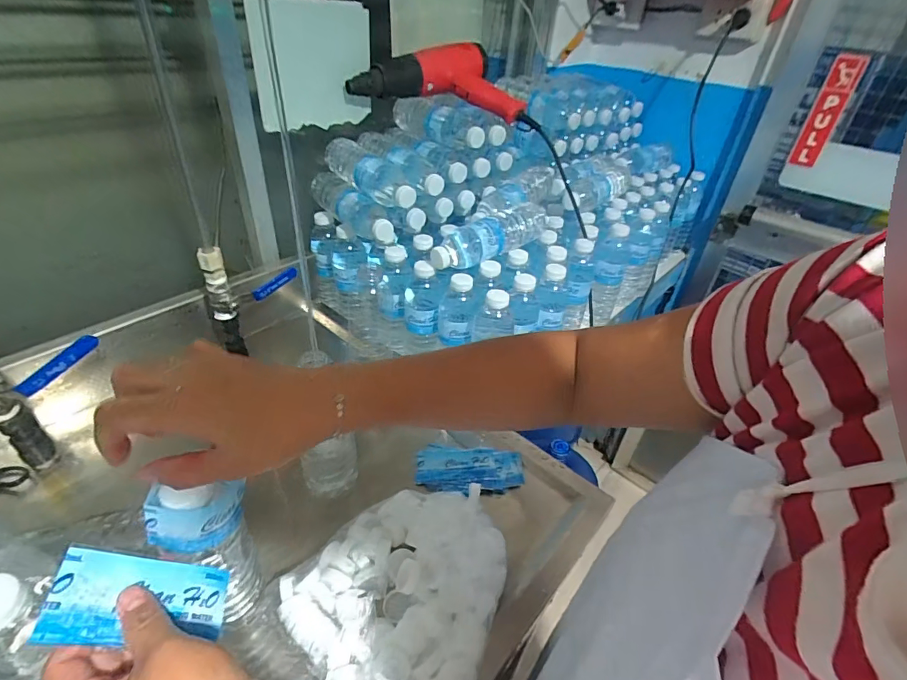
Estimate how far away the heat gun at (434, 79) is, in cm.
77.0
